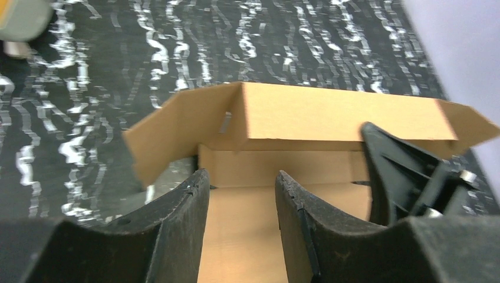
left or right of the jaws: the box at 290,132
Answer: right
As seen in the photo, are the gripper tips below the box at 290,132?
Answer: yes
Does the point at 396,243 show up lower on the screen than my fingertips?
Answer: yes
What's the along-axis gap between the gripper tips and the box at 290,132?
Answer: 8.5 centimeters
